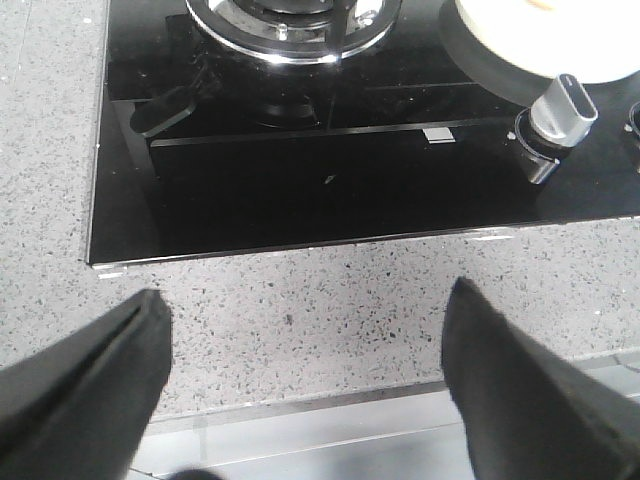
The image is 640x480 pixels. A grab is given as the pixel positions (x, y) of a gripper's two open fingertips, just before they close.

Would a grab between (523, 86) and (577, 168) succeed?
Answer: Yes

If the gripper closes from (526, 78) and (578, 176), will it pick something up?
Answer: Yes

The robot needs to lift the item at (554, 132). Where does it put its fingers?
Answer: [[511, 107], [591, 153]]

